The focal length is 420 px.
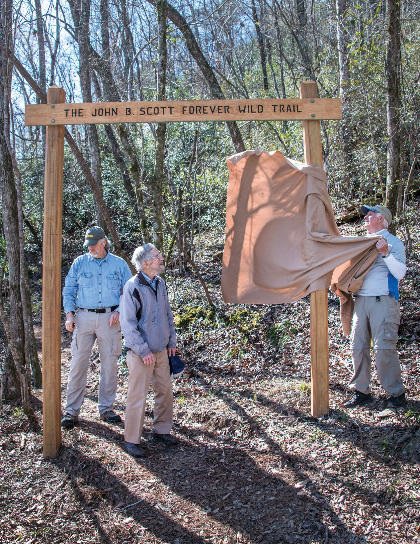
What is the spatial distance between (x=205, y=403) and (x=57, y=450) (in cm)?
197

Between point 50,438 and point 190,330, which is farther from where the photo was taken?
point 190,330

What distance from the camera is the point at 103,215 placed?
693 centimetres

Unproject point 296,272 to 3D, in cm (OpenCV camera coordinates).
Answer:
(93, 1, 450)

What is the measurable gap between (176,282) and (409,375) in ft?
19.5

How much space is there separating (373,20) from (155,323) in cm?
757

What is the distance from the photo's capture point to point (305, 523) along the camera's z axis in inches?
125

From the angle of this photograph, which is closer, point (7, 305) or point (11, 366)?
point (11, 366)

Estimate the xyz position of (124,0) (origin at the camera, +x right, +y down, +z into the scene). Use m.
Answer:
(-2.09, -6.61, 10.26)

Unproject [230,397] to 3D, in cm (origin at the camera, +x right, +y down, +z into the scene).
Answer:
(28, 167, 560)

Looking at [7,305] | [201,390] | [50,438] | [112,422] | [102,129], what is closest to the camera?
[50,438]

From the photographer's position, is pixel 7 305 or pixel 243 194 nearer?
pixel 243 194

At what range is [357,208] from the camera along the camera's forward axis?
32.1 ft

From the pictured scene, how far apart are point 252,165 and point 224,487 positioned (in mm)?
3281

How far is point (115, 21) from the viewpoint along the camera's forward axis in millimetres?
10938

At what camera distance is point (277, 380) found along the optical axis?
600 centimetres

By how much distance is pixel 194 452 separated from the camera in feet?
14.3

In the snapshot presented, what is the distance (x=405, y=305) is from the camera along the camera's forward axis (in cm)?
677

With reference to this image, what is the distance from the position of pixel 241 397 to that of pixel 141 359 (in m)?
1.91

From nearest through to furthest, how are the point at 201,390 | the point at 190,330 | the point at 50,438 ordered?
1. the point at 50,438
2. the point at 201,390
3. the point at 190,330

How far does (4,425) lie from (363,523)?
12.7 ft

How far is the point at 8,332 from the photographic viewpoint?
4840 millimetres

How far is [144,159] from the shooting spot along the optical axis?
830 cm
